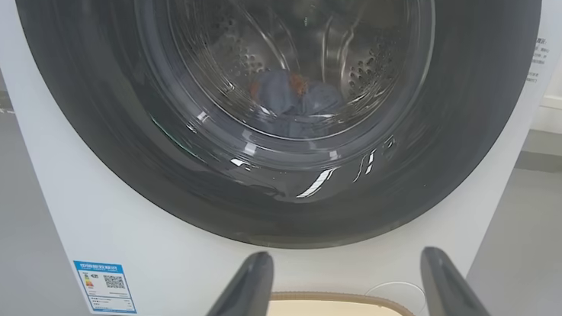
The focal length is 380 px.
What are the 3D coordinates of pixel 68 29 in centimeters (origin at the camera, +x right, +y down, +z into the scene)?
(-18.0, -11.0, 36.8)

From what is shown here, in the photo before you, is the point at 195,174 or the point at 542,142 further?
the point at 542,142

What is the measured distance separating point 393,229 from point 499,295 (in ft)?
1.332

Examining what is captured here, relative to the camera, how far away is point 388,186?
0.405 meters

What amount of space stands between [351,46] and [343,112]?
0.247 feet

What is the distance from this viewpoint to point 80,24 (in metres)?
0.378

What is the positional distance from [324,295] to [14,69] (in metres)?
0.421

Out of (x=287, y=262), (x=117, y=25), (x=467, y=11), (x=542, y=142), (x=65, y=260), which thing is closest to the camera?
(x=467, y=11)

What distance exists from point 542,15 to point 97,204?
1.772 ft

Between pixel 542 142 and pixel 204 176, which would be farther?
pixel 542 142

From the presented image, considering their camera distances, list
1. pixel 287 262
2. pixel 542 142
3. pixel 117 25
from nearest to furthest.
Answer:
pixel 117 25 → pixel 287 262 → pixel 542 142

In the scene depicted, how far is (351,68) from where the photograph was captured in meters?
0.430

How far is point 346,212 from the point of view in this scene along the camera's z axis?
16.67 inches

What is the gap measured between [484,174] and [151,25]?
0.399 meters

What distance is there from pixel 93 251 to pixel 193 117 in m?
0.245

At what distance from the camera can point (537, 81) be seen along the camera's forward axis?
0.363 m

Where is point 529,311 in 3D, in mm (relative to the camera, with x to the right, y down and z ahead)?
(466, 291, 607)

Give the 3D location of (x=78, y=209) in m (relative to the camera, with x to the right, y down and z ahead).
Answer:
(-0.244, 0.065, 0.503)

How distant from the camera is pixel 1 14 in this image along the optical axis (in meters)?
0.389

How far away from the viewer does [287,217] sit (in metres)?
0.439

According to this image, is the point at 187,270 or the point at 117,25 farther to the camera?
the point at 187,270

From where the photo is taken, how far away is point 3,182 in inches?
37.31

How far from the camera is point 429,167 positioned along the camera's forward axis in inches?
15.19
